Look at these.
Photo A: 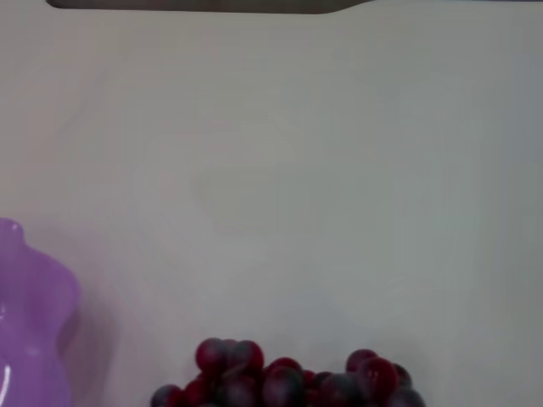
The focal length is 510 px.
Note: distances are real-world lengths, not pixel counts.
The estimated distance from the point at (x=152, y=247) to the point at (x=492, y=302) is twenty-three centimetres.
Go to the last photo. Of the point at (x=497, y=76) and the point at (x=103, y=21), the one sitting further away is the point at (x=103, y=21).
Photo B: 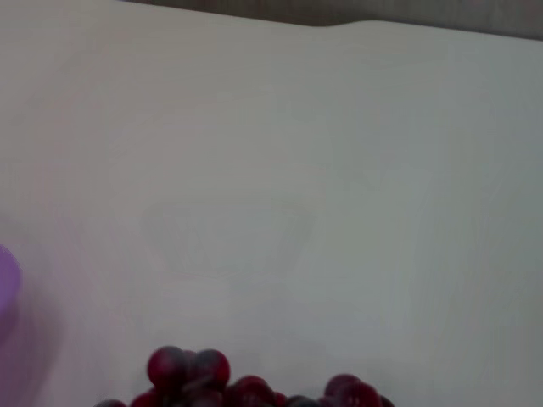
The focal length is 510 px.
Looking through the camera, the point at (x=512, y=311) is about twenty-eight centimetres away.
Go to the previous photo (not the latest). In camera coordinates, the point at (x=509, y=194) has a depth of thirty-five centimetres.
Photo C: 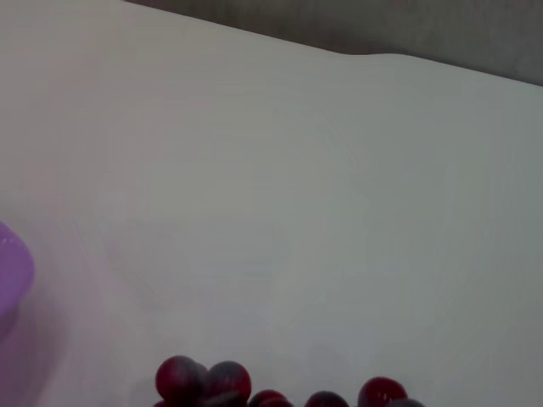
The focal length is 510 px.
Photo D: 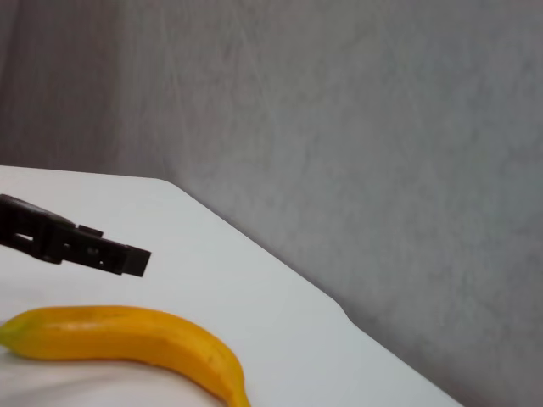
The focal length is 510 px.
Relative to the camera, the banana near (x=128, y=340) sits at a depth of forty centimetres.
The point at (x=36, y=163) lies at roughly one hundred thirty-two centimetres from the camera.
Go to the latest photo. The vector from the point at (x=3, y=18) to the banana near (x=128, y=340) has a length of one hundred twenty-seven centimetres.
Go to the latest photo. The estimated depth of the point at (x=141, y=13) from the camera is one hundred centimetres.
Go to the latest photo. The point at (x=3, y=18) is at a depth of one hundred thirty-six centimetres.
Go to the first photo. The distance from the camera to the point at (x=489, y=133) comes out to thirty-eight centimetres.
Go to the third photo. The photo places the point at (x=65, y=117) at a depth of thirty-nine centimetres.
